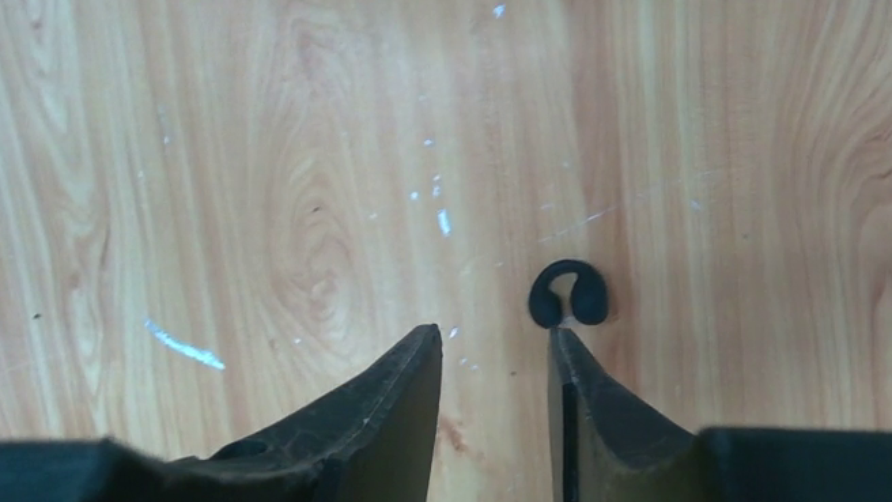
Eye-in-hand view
For the fingers to line up with the small black earbud, the hand should shift 0.032 m to the right.
The approach-axis offset between the TCP and the small black earbud is 0.035 m.
